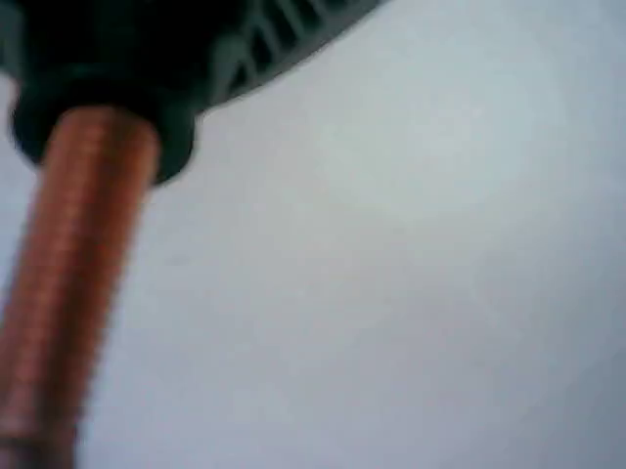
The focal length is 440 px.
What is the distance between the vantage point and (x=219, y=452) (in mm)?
203

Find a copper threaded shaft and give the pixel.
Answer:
(73, 303)

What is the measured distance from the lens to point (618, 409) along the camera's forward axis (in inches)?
8.20

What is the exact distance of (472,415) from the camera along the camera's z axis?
20.9cm

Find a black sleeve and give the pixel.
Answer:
[176, 142]

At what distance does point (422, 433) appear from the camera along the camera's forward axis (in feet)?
0.673

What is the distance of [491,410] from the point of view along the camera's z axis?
0.210 meters

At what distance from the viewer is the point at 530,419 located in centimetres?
20.7

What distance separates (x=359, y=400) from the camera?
0.216 meters
